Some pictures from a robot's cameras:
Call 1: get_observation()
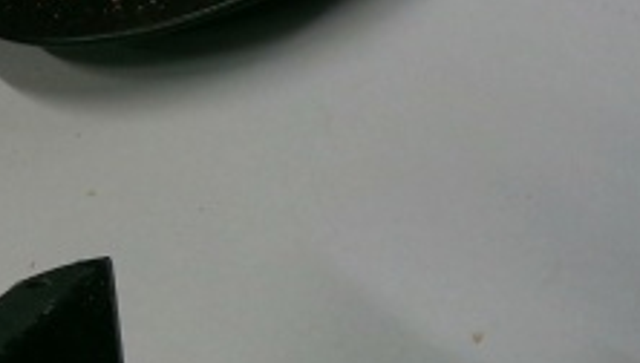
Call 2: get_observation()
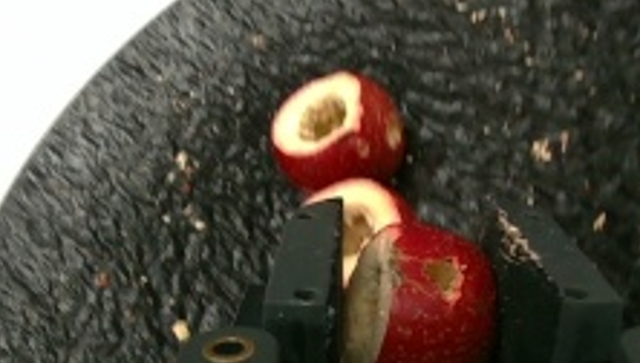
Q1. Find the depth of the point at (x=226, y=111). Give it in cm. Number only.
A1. 19.8

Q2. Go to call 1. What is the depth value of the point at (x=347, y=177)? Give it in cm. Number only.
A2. 16.4

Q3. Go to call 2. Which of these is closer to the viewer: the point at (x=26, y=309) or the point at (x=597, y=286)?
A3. point at (x=597, y=286)

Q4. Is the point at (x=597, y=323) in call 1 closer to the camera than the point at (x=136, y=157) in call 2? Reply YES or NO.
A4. YES

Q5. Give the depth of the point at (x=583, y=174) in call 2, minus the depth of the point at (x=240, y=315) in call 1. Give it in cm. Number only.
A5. -2.7

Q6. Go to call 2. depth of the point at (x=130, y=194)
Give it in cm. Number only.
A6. 19.7

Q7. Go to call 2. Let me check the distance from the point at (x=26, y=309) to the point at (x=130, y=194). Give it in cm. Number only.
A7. 4.4

